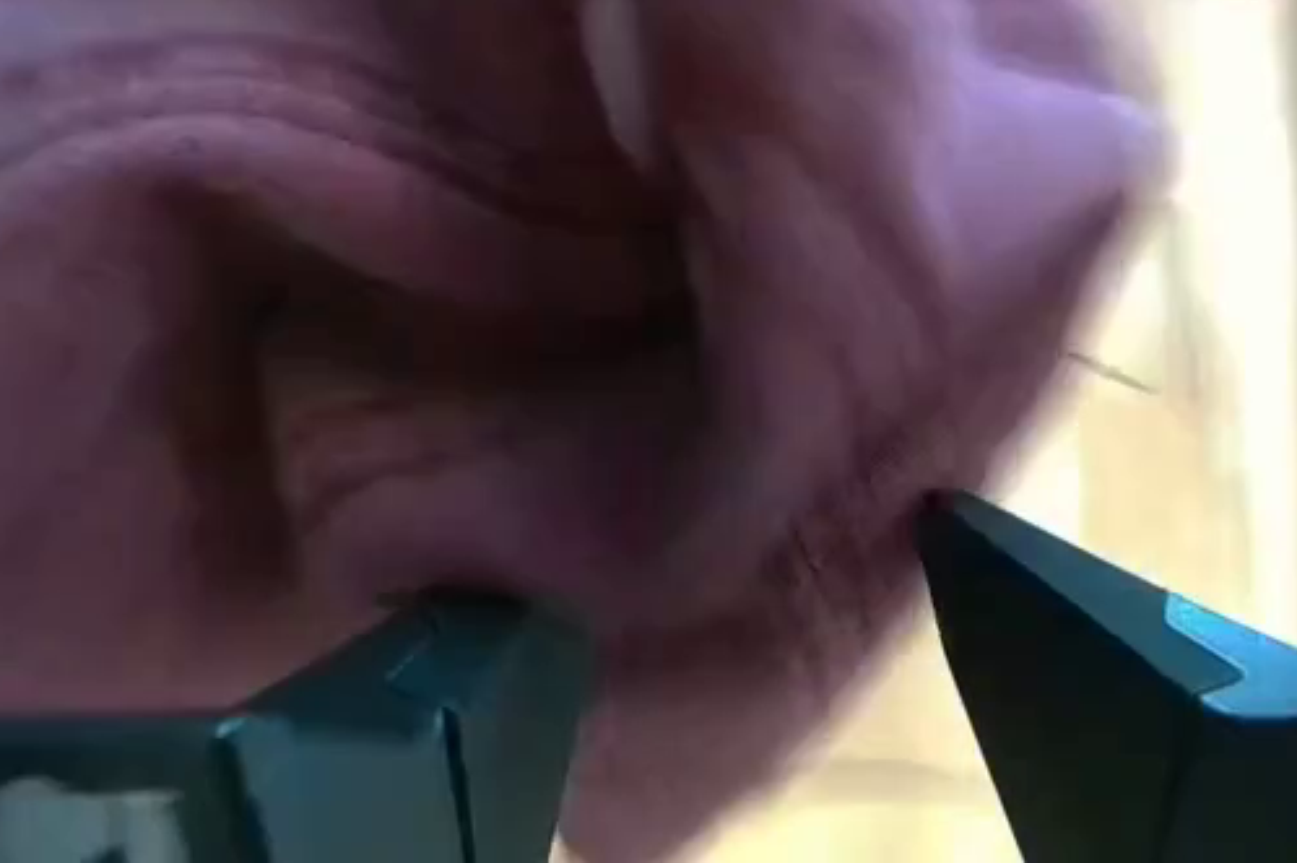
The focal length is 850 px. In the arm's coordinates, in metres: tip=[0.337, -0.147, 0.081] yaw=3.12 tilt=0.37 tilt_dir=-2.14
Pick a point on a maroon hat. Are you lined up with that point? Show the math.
Maroon hat: at (734, 448)
Where the gripper would land: (782, 540)
Error right in the picture ≈ -0.010 m
Error up in the picture ≈ 0.014 m
Picture right, in the arm's axes = (cos(yaw), sin(yaw)) = (cos(3.12), sin(3.12)) = (-1.000, 0.022)
Picture up, in the arm's axes = (-sin(yaw), cos(yaw)) = (-0.022, -1.000)
Move = error right · picture right + error up · picture up = -0.010 · (-1.000, 0.022) + 0.014 · (-0.022, -1.000) = (0.010, -0.014) m
Target = tip + move = (0.337, -0.147) + (0.010, -0.014) = (0.347, -0.161) m
Length of the move = √(0.010² + (-0.014)²) = 0.017 m
Lined up (within 0.02 m)? 0.017 < 0.02, so yes
